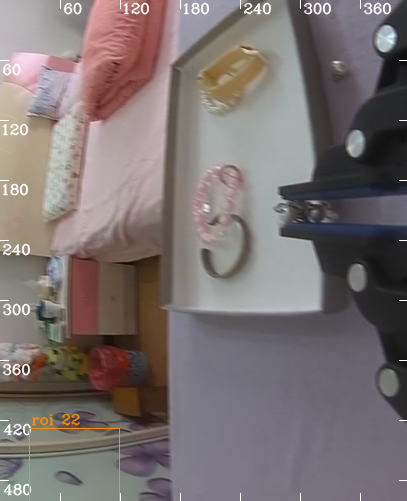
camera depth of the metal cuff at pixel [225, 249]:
0.35 m
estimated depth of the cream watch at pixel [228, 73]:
0.34 m
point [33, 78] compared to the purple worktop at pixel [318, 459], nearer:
the purple worktop at pixel [318, 459]
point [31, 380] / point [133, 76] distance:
1.73 m
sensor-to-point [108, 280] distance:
1.94 m
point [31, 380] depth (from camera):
1.73 m
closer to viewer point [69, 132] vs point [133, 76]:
point [133, 76]
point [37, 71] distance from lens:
2.03 m
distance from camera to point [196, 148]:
0.40 m
